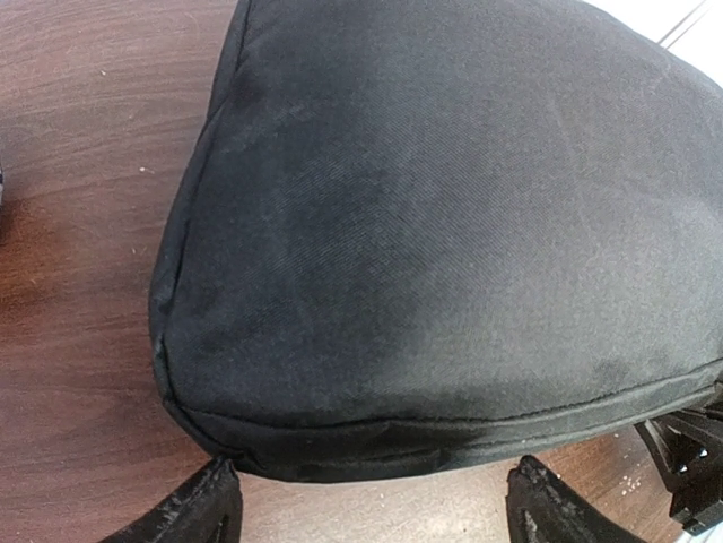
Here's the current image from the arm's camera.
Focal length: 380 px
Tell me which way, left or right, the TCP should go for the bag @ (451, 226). My answer: right.
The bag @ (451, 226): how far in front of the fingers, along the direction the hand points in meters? 0.021 m along the approach axis.
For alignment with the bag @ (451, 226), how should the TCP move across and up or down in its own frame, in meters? Move the gripper 0.017 m to the right and 0.063 m up.
